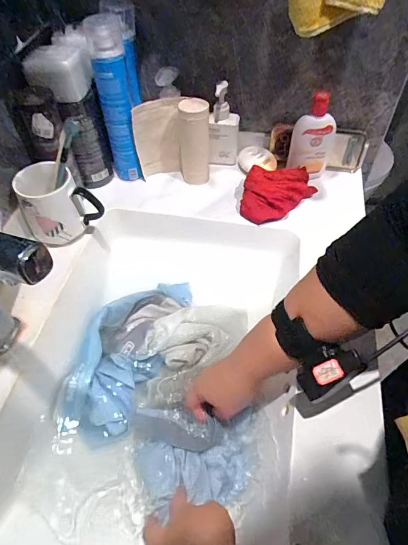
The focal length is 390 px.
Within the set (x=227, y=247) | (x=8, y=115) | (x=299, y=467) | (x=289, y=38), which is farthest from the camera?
(x=227, y=247)

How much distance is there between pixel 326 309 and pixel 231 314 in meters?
0.245

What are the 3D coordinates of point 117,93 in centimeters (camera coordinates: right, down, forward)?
(-13.3, -27.3, 58.9)

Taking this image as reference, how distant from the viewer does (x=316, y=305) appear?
1.309 feet

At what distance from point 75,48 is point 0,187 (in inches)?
9.06

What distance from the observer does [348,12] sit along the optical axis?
445 mm

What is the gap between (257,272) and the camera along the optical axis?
715 millimetres

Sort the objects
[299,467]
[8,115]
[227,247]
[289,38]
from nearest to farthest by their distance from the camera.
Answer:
[299,467] < [8,115] < [289,38] < [227,247]

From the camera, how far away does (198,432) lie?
0.511m

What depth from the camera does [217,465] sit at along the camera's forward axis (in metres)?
0.484

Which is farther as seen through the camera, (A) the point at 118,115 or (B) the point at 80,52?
(A) the point at 118,115

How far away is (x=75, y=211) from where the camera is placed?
58.9cm

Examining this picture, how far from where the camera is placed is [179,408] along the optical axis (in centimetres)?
52.7

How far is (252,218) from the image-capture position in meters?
0.644

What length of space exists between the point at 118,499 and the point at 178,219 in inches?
16.65

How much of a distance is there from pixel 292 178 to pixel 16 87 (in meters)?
0.426

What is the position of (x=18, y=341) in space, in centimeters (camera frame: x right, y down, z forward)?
(-24.8, 9.2, 51.6)

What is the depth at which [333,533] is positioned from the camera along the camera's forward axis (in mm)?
376

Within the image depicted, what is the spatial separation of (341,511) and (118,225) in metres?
0.517

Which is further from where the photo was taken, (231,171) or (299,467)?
(231,171)

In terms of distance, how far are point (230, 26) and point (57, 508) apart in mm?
721

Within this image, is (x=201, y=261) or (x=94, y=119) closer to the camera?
(x=94, y=119)

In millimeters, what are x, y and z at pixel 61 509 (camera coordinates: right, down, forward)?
(-171, 285, 464)
